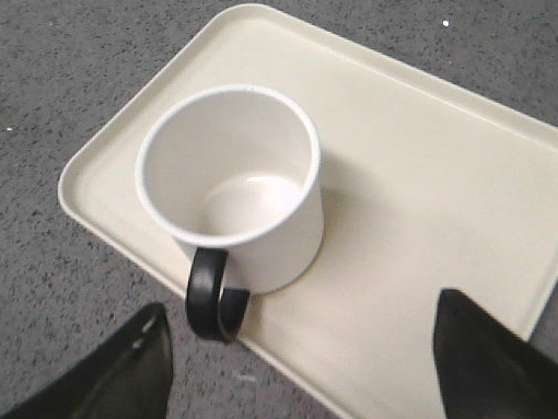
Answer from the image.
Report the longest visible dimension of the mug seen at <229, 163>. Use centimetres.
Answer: 11.7 centimetres
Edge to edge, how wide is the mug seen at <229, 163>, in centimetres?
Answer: 7.6 centimetres
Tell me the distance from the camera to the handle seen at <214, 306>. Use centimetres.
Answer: 25.4 centimetres
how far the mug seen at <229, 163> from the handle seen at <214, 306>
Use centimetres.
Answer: 11.5 centimetres
